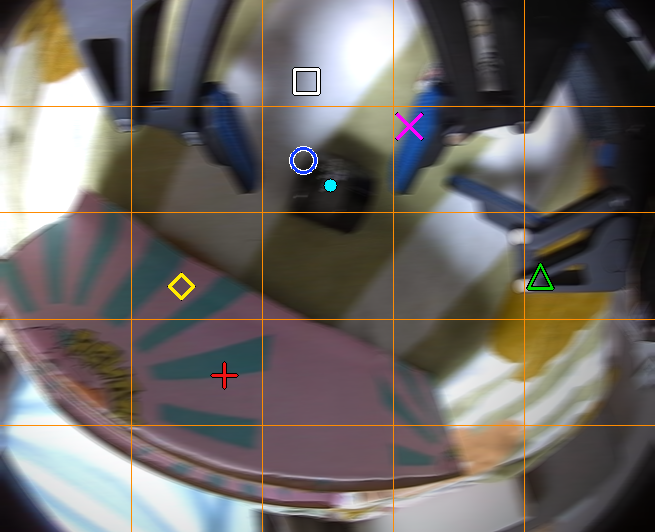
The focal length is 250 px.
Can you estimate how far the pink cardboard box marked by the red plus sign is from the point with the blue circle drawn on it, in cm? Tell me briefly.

Approximately 10.9 cm.

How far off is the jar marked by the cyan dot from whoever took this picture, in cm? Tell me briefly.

It's about 10.5 cm away.

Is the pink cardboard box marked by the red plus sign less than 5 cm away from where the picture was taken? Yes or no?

No

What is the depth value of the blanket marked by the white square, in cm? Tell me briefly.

10.2 cm from the camera.

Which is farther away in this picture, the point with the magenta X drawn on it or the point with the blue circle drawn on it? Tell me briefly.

The point with the blue circle drawn on it is further away.

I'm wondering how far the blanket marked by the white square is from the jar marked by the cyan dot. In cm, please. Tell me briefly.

About 5.6 cm apart.

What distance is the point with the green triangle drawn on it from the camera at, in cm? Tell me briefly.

Roughly 9.5 cm from the viewpoint.

